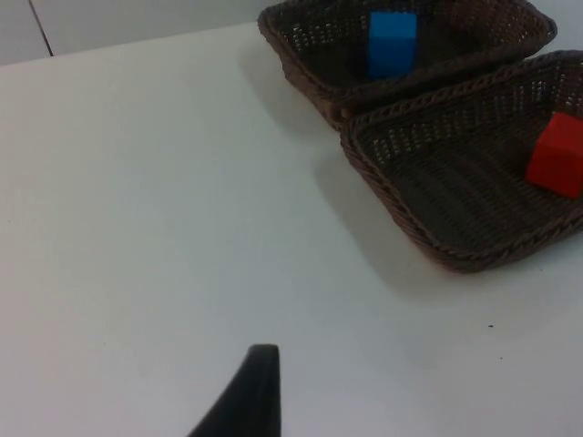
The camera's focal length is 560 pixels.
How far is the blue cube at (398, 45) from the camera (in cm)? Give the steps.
Physical size: about 5.0 cm
Endpoints: (368, 45), (415, 46)
Apparent size = sqrt((415 - 368)^2 + (46 - 45)^2) = 47 px
Distance = focal length * physical size / apparent size = 560 * 5.0 / 47 = 59.6 cm
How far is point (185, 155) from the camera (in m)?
0.581
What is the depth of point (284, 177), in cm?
55.8
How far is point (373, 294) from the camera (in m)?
0.466
